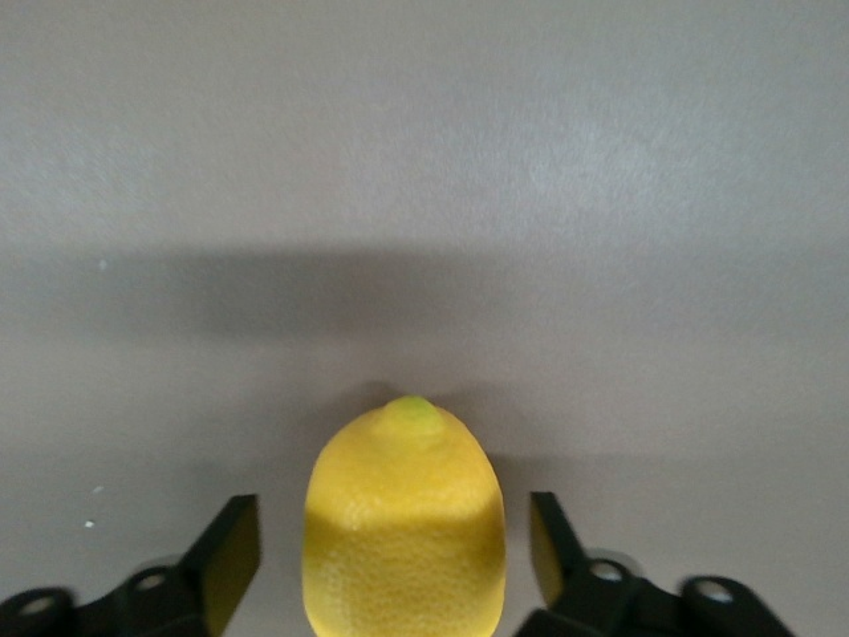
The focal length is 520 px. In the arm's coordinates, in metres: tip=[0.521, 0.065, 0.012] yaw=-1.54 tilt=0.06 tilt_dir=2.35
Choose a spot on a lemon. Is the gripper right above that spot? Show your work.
Lemon: pixel (405, 504)
Going straight down, the gripper lands at: (394, 507)
Gap right in the picture ≈ 0.007 m
Gap up in the picture ≈ 0.017 m
Picture right, in the arm's axes = (cos(yaw), sin(yaw)) = (cos(-1.54), sin(-1.54)) = (0.031, -1.000)
Picture up, in the arm's axes = (-sin(yaw), cos(yaw)) = (1.000, 0.031)
Move = gap right × picture right + gap up × picture up = 0.007 × (0.031, -1.000) + 0.017 × (1.000, 0.031) = (0.017, -0.006) m
New position = tip + move = (0.521, 0.065) + (0.017, -0.006) = (0.538, 0.059) m
Length of the move = √(0.017² + (-0.006)²) = 0.018 m
Lined up (within 0.02 m)? 0.018 < 0.02, so yes
